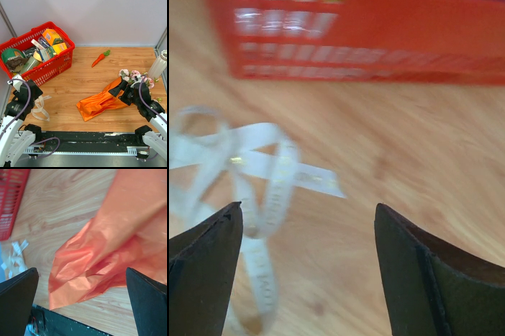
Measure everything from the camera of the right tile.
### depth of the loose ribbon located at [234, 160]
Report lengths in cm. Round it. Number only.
31

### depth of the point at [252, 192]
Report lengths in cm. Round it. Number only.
31

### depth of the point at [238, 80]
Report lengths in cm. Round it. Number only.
32

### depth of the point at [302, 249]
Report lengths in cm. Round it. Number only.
32

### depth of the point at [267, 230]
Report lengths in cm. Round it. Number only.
31

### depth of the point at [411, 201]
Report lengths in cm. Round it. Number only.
37

